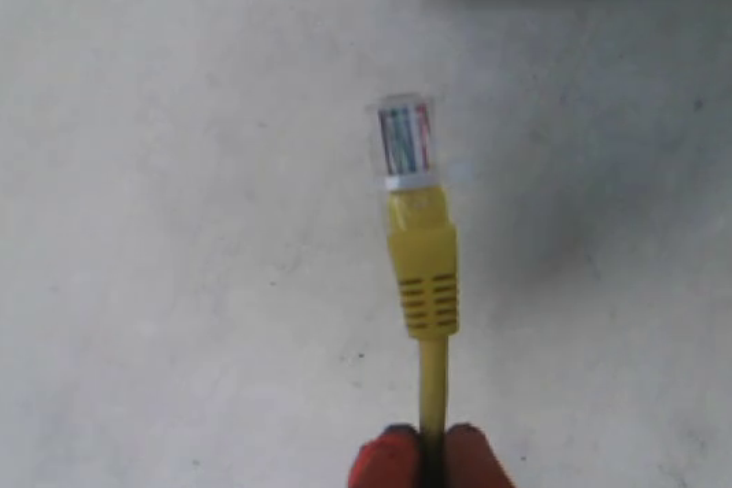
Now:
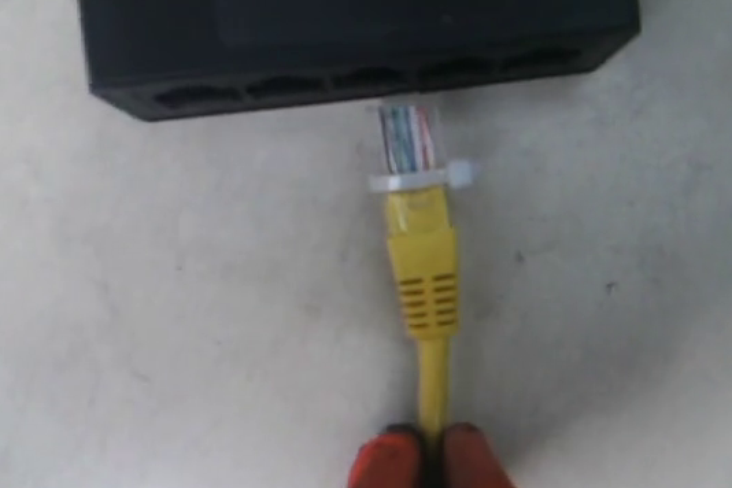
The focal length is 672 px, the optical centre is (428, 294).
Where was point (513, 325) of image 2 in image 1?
[691, 158]
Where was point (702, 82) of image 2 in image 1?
out of view
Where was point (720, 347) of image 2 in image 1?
out of view
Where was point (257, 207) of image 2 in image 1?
[503, 55]
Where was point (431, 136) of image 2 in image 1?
moved
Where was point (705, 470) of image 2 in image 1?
out of view
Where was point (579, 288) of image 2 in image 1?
out of view
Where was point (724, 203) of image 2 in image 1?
out of view
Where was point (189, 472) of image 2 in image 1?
hidden
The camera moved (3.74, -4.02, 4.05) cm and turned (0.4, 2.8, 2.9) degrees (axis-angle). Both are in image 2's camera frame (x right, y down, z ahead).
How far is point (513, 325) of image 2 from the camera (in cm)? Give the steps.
In image 1: (691, 158)
Lens distortion: small
With the camera's turn undone = (691, 158) rotated by (-0.4, -2.8, -2.9) degrees = (647, 153)
Disparity in y = 153 - 325 = -172 px
Pixels from centre = 153 - 294 = -141 px
Depth = (focal length * move down - pixels from centre * move ahead) / disparity = (672 * (-4.02) - (-141) * 4.05) / (-172) = (-2701.44 - (-571.05)) / (-172) = -2130.39 / (-172) = 12.4 cm
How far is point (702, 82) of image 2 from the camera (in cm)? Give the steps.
In image 1: out of view, so can't triangulate
Depth ≈ 12.5 cm
